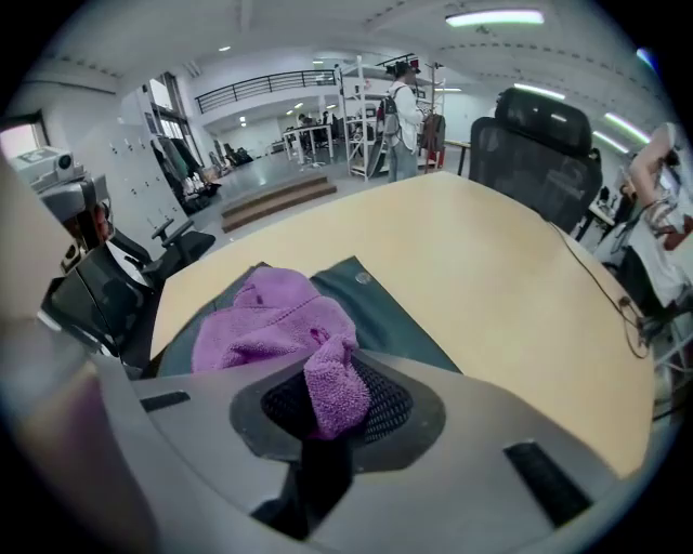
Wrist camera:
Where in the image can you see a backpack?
(396,320)

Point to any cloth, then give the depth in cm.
(330,384), 7.7 centimeters

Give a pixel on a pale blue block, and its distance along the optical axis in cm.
can't see any pale blue block

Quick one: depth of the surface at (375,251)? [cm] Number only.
26.3

